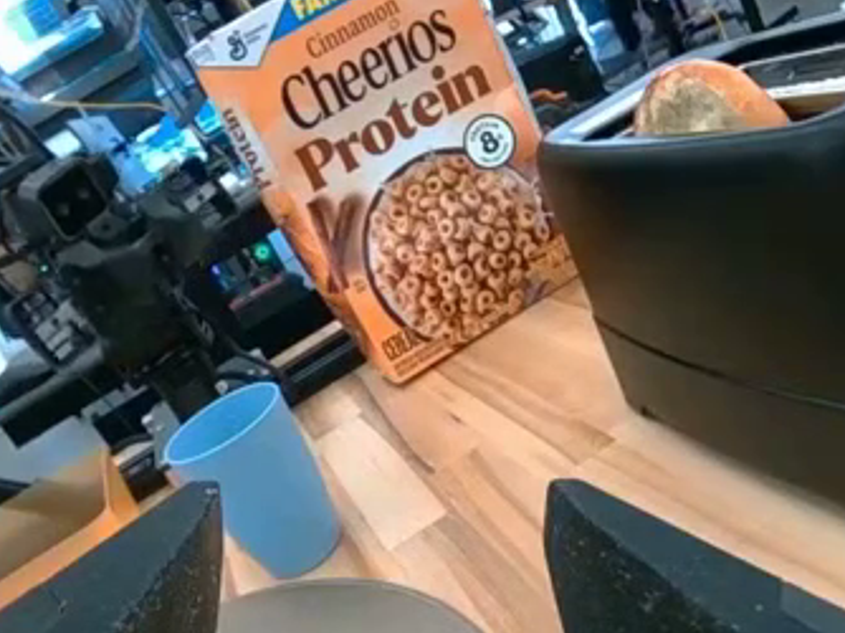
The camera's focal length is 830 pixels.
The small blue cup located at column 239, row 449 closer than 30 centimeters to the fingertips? no
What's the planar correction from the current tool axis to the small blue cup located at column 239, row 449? left: 5.5 centimeters, down: 15.1 centimeters
